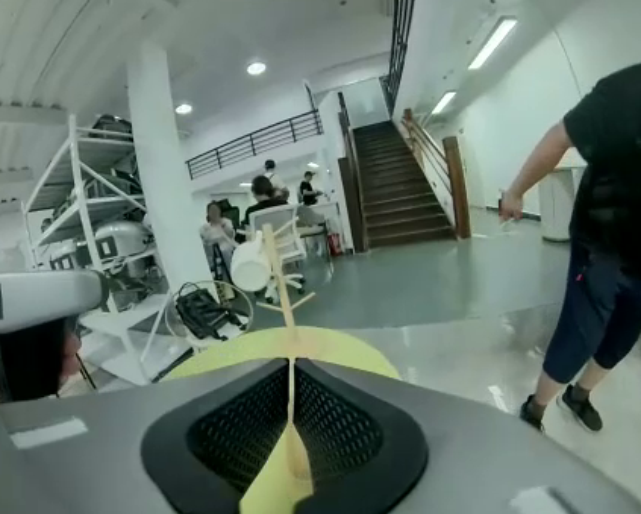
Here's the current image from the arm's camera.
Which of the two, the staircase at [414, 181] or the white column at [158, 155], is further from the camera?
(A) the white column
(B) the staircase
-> (B)
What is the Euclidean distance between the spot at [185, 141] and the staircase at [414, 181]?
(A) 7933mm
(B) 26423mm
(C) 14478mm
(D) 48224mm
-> (A)
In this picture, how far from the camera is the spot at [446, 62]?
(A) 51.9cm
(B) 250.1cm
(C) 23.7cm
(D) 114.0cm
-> (B)
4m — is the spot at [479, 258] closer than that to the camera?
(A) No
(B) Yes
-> (B)
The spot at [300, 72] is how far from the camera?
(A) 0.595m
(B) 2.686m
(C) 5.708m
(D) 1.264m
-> (C)
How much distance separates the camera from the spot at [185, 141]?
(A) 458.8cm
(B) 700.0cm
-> (B)
